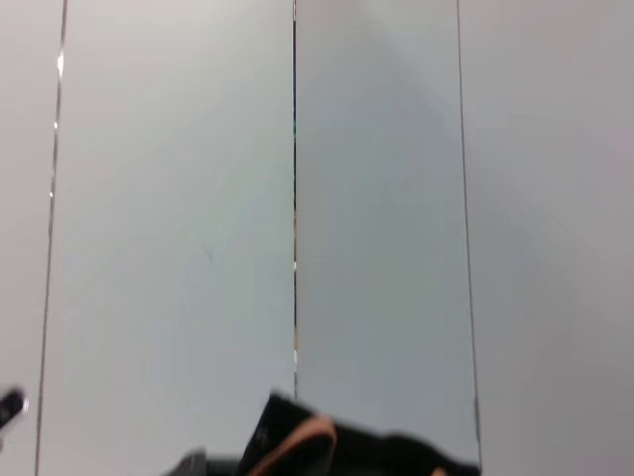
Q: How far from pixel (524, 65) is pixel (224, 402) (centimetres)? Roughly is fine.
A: 69 cm
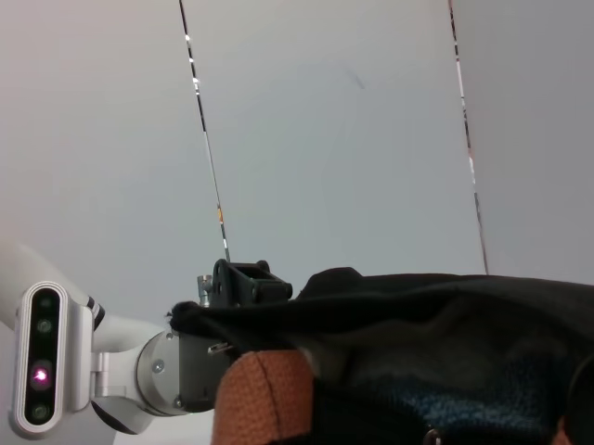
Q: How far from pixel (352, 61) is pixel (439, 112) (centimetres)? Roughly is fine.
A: 16 cm
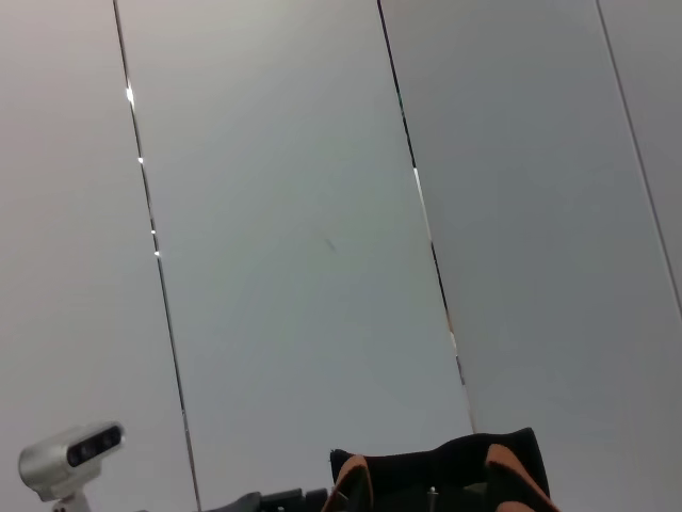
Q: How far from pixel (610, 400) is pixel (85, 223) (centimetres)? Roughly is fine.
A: 66 cm
